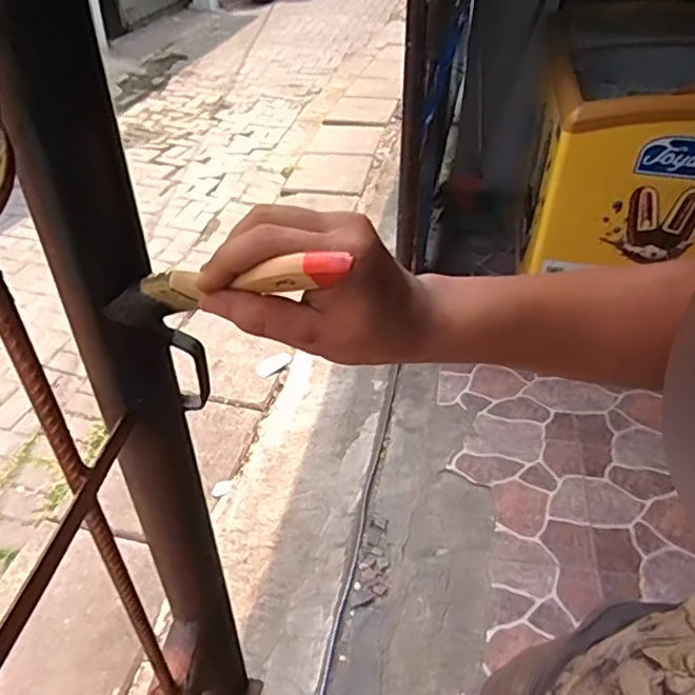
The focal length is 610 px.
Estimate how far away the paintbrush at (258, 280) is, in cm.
31.7
